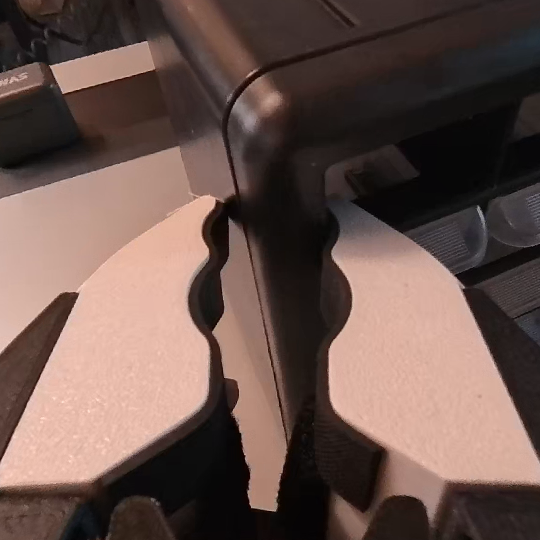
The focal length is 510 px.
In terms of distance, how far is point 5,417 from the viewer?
0.072 metres

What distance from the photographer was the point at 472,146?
138mm

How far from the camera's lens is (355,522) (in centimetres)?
23.6

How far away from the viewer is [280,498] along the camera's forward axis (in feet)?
0.809

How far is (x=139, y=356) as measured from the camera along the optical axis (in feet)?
0.268

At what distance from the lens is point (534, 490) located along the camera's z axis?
63mm

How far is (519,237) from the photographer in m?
0.156
